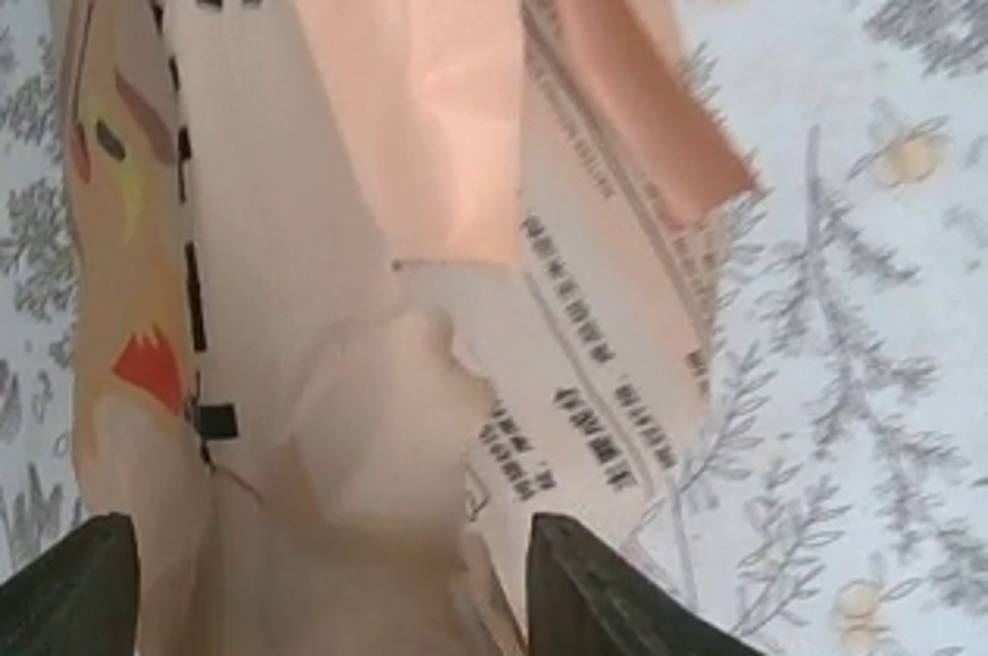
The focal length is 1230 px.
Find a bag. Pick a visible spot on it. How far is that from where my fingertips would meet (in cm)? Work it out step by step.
Where the fingertips would meet: pixel (330, 543), depth ≈ 14.9 cm
Bag: pixel (329, 432), depth ≈ 13.3 cm
Ahead = object depth - fingertip depth = 13.3 - 14.9 = -1.6 cm
Right of the fingertips ≈ 0.0 cm
Down from the fingertips ≈ -1.4 cm
Straight-line distance = √(ahead² + right² + down²) = √((-1.6)² + 0.0² + (-1.4)²) = 2.1 cm
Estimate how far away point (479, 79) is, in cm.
17.6
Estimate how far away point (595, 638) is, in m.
0.107
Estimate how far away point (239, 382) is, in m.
0.133
